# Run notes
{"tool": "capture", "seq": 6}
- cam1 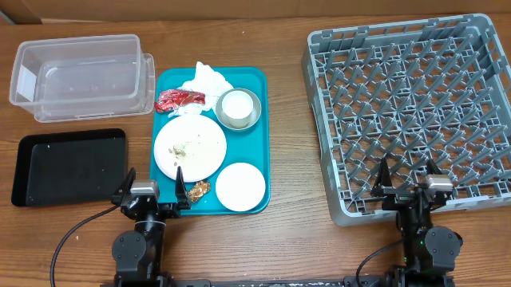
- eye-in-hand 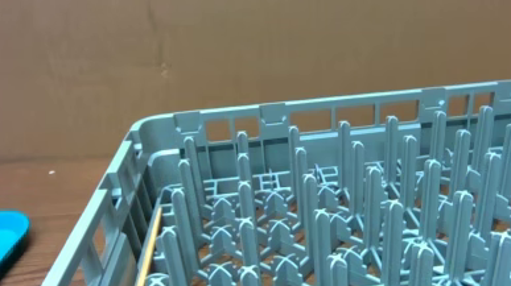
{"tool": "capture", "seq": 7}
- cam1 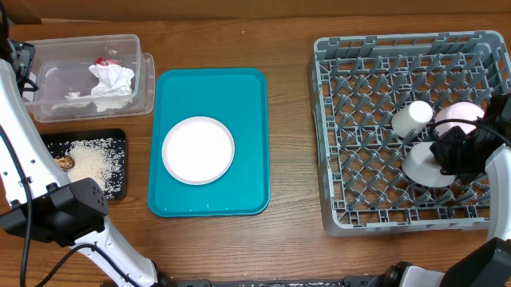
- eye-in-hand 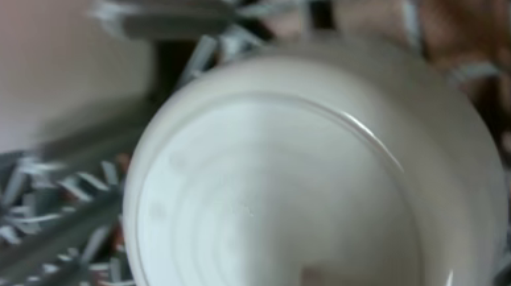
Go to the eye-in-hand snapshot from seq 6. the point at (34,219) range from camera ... 504mm
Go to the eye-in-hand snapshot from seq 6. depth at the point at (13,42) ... 595mm
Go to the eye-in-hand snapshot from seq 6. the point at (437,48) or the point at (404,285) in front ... the point at (404,285)
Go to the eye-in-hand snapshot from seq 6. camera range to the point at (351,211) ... 408mm
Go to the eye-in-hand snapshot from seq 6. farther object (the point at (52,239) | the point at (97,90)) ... the point at (97,90)
